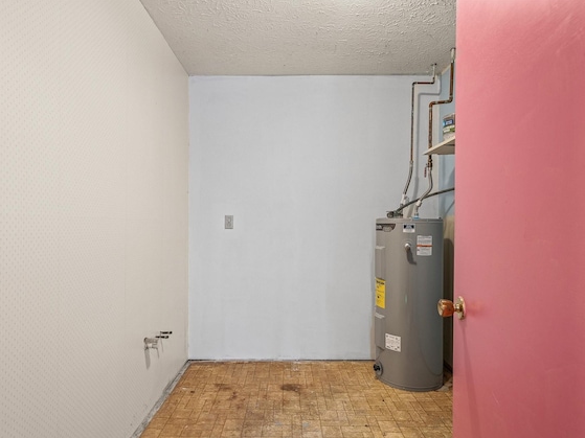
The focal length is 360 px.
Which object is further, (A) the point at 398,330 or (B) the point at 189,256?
(B) the point at 189,256

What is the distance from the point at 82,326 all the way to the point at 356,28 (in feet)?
6.88

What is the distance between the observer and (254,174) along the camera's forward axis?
282cm

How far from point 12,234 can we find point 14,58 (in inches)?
19.8

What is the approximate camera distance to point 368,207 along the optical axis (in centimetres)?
283

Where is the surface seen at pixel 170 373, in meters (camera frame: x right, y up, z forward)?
(-0.81, -1.02, 2.38)

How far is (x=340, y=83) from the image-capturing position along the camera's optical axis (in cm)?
282

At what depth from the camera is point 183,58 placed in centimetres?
253

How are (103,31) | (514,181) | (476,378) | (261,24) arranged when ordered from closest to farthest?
(514,181)
(476,378)
(103,31)
(261,24)

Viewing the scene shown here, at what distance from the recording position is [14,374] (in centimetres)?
103

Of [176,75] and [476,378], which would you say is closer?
[476,378]

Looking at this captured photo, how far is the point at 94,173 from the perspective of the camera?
1441mm

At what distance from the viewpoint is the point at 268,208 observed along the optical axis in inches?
111

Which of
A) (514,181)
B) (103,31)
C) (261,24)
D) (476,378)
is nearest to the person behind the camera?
(514,181)

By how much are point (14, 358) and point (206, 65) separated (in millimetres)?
2228

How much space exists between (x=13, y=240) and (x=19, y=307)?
0.20m

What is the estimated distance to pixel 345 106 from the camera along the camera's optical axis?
2.82m

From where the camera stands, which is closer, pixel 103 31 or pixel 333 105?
pixel 103 31

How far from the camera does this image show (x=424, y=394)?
89.9 inches

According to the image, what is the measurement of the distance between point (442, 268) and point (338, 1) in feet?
5.59

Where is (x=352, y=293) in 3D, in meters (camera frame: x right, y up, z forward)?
(0.47, -0.58, 2.83)

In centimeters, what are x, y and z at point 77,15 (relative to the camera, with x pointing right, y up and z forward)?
(-79, 75, 133)

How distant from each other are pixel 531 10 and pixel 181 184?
2.30 metres
